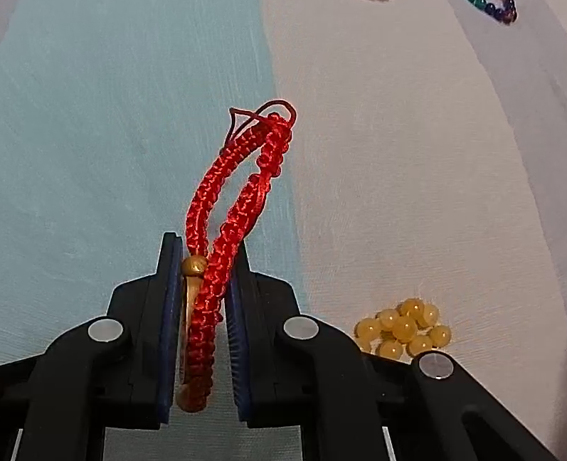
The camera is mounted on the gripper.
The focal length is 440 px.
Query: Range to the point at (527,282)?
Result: ~20.8 centimeters
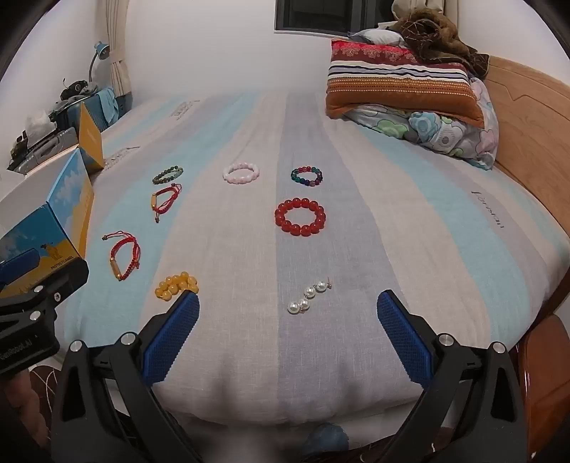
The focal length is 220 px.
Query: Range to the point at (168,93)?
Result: ~101.9 centimeters
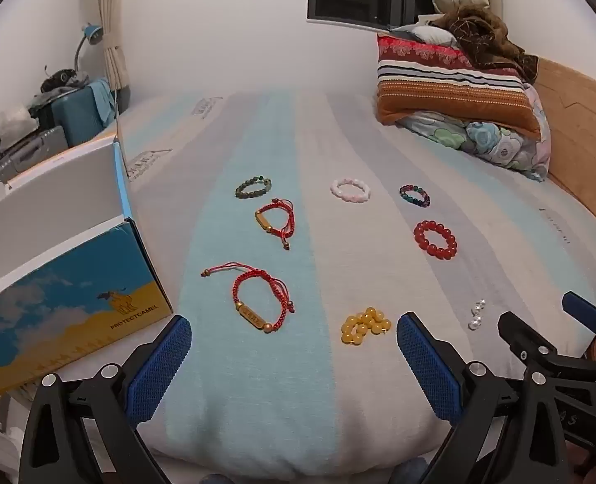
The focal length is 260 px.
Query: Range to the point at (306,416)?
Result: ~16.5 centimeters
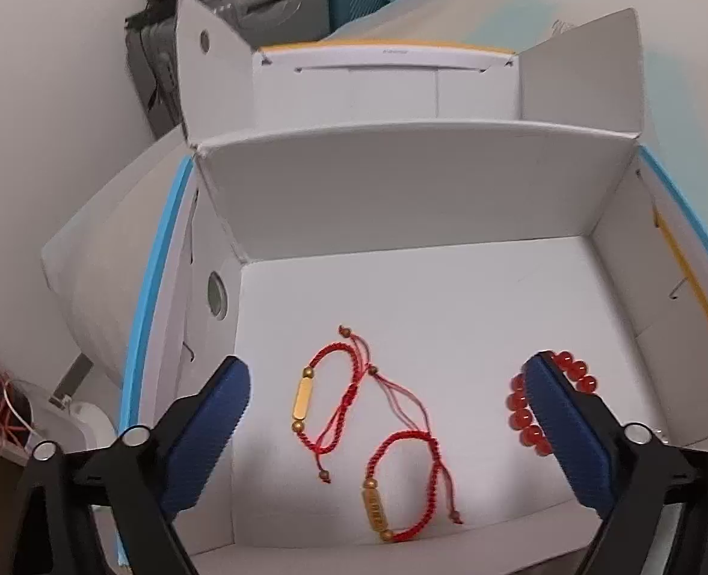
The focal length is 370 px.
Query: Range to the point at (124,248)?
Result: ~32.2 centimeters
